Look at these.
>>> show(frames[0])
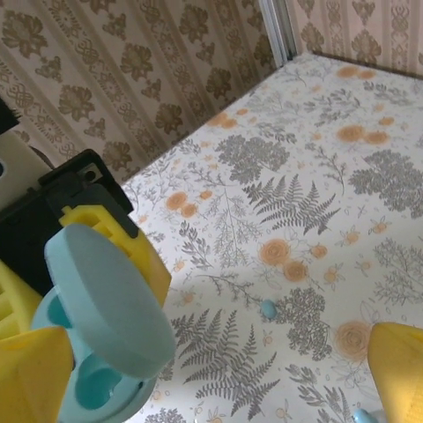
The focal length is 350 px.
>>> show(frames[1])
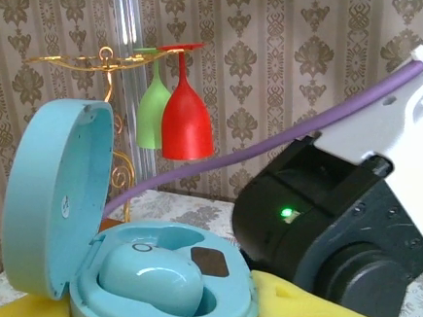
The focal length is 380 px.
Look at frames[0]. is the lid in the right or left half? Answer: left
